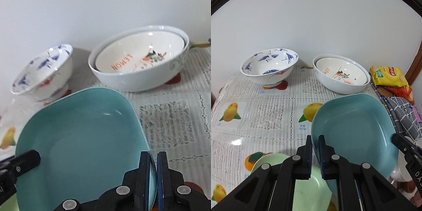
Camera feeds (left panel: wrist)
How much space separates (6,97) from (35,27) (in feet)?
1.120

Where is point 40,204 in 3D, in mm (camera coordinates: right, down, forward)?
(-78, 102, 154)

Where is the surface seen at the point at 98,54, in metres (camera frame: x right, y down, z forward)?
(-0.019, -0.108, 0.357)

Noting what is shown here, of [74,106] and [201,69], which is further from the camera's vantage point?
[201,69]

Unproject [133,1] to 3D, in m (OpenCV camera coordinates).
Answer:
(0.050, -0.240, 0.340)

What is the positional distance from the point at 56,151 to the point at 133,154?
92 millimetres

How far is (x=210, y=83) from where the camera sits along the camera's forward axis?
260mm

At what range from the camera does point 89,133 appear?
0.182m

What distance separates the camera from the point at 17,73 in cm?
53.7

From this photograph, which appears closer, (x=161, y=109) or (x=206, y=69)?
(x=161, y=109)

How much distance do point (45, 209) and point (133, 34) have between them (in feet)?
1.227

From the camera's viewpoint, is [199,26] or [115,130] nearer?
[115,130]

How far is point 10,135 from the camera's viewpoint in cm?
38.4

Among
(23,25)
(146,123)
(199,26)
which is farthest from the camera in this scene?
(23,25)

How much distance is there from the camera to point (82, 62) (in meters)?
0.473

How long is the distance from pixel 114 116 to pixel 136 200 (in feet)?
0.367

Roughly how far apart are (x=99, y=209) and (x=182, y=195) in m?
0.038

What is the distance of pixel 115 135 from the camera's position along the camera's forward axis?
167mm

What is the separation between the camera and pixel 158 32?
0.345 meters

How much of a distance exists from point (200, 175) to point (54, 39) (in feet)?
1.503

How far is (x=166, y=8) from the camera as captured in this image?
33.4cm

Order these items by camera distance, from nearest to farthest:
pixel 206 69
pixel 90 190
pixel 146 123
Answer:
pixel 90 190
pixel 146 123
pixel 206 69

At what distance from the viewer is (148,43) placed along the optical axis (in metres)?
0.366
